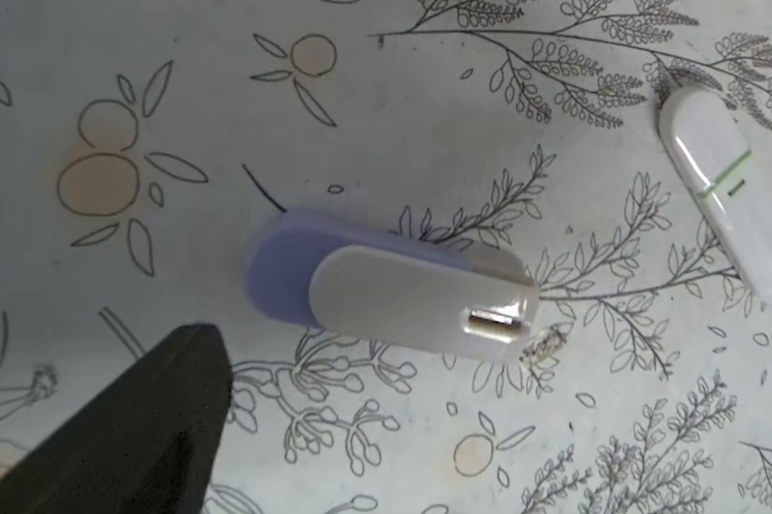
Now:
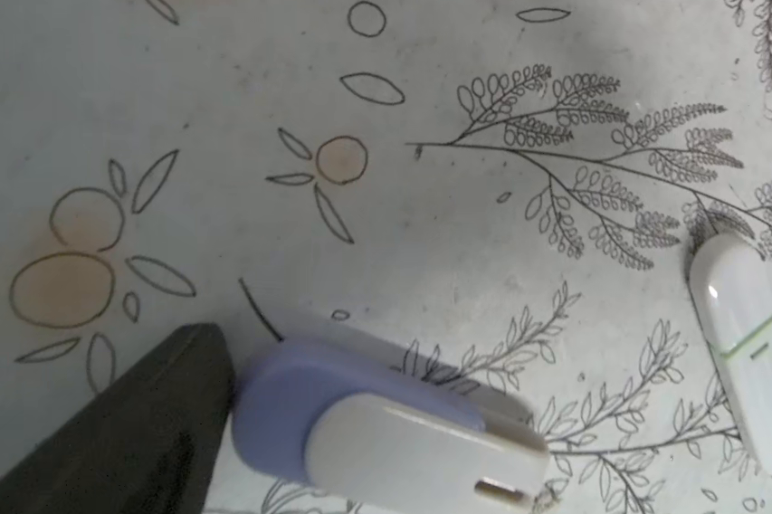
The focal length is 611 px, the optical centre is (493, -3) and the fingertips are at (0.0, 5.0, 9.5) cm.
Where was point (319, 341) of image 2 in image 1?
[318, 211]
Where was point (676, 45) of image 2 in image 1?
out of view
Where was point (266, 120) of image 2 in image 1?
[242, 28]
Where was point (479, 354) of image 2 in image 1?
[468, 215]
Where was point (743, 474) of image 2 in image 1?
[749, 311]
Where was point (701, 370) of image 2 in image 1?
[688, 216]
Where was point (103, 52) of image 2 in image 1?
out of view
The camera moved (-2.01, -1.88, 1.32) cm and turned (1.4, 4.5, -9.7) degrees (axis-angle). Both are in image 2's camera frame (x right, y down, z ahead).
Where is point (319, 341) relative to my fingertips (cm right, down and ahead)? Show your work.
Same point in image 1: (318, 211)
Lens distortion: small
With the camera's turn undone = (318, 211) rotated by (-1.4, -4.5, 9.7) degrees = (227, 196)
Disparity in y = 196 − 341 = -145 px
Pixels from centre = 196 − (-3) = 199 px
Depth = (focal length × move down − pixels from centre × move ahead) ÷ disparity = (611 × (-1.88) − 199 × 1.32) ÷ (-145) = (-1148.68 − 262.68) ÷ (-145) = -1411.36 ÷ (-145) = 9.7 cm
Right of the camera ≈ -2.8 cm
Down from the camera ≈ 5.1 cm
Offset = (right, down, depth) − fingertips = (-2.8, 5.1, 9.7) − (0.0, 5.0, 9.5) = (-2.8, 0.1, 0.2) cm
Between the fingers? maybe
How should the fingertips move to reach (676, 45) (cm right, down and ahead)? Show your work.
Same point in image 1: out of view, so can't triangulate
Depth by eye ≈ 12.7 cm
Right of the camera = (x − centre x) × depth ÷ focal length = (676 − 493) × 12.7 ÷ 611 = 3.8 cm
Down from the camera = (y − centre y) × depth ÷ focal length = (45 − (-3)) × 12.7 ÷ 611 = 1.0 cm
Offset = (right, down, depth) − fingertips = (3.8, 1.0, 12.7) − (0.0, 5.0, 9.5) = (3.8, -4.0, 3.2) cm
Between the fingers? no
